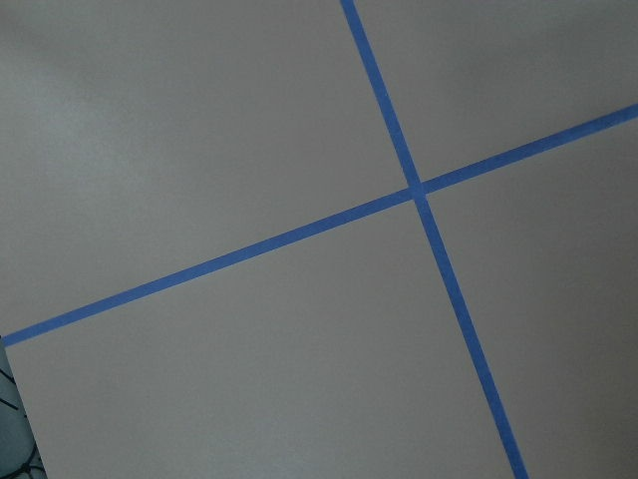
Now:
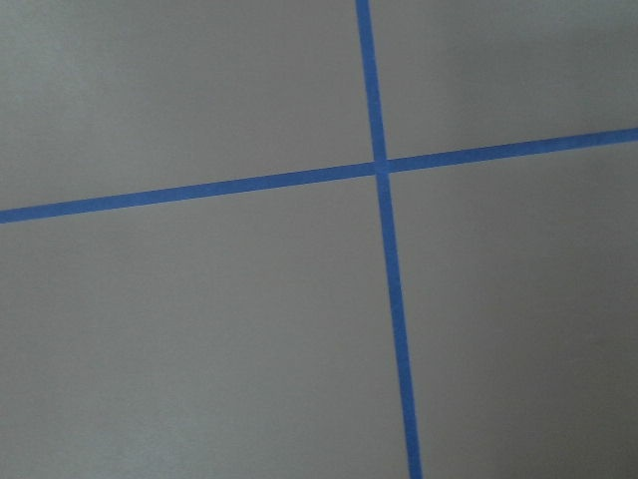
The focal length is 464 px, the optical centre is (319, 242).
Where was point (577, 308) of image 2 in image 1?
out of view
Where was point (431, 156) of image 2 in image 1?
[462, 169]
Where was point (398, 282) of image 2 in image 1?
[458, 295]
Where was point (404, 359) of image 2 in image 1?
[481, 367]
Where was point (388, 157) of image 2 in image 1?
[421, 180]
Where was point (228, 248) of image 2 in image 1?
[293, 296]
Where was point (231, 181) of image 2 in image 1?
[283, 234]
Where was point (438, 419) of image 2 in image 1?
[528, 419]
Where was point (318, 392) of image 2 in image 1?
[406, 414]
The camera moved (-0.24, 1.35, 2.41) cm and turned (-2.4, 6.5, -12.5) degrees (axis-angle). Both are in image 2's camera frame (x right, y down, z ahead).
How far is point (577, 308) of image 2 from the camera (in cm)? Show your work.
Match in image 1: out of view, so can't triangulate
Depth by eye: about 35.4 cm
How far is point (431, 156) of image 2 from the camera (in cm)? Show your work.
Match in image 1: (462, 169)
Lens distortion: small
With the camera's turn undone = (462, 169) rotated by (2.4, -6.5, 12.5) degrees = (421, 178)
Parallax in y = 178 - 156 = 22 px
Pixels from centre = 178 - 242 = -64 px
Depth = (focal length * move down - pixels from centre * move ahead) / parallax = (464 * 1.35 - (-64) * 2.41) / 22 = (626.4 - (-154.24)) / 22 = 780.64 / 22 = 35.5 cm
